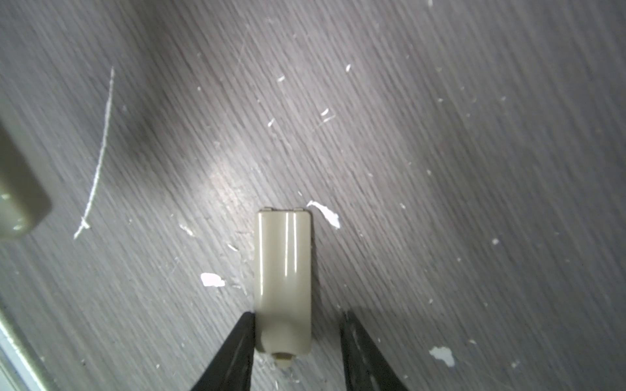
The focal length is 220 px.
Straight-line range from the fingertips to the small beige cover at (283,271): 2.4 centimeters.
